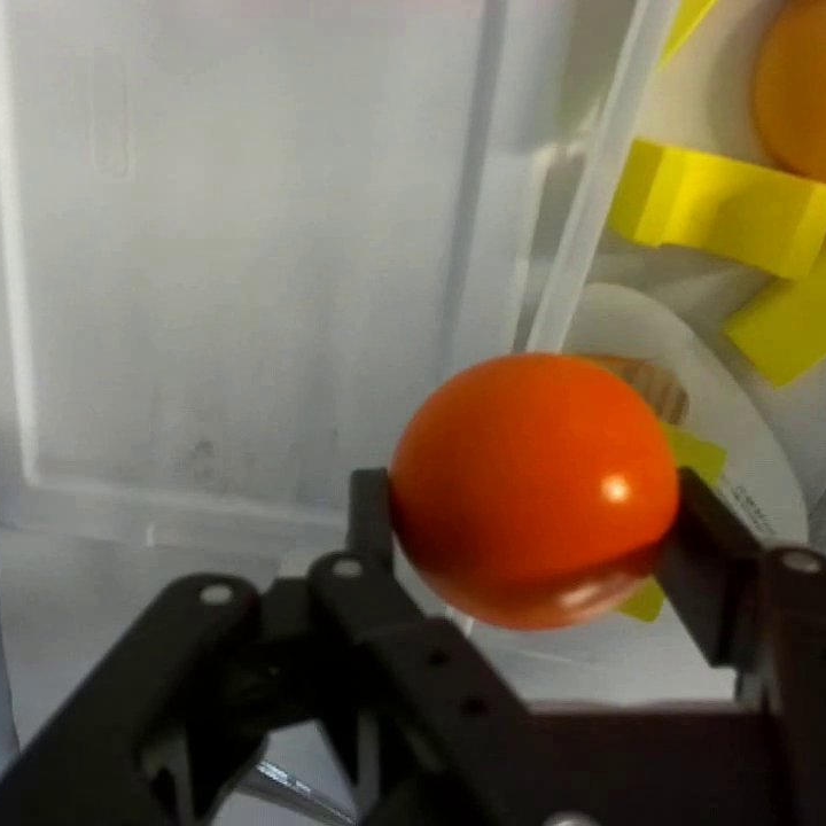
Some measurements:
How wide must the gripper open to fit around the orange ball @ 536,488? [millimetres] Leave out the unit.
50
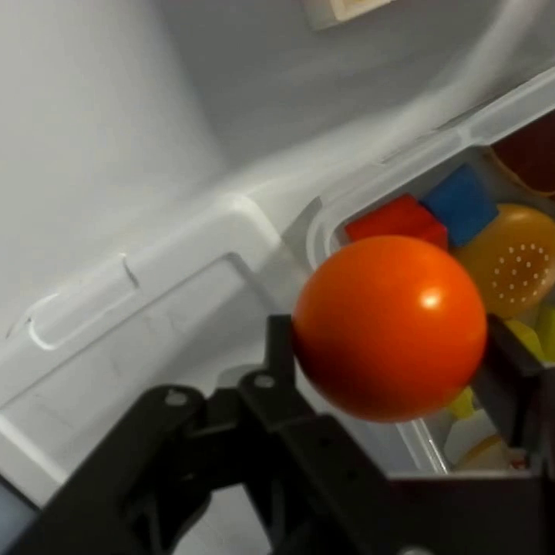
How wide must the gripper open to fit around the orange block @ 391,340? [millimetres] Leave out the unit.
49
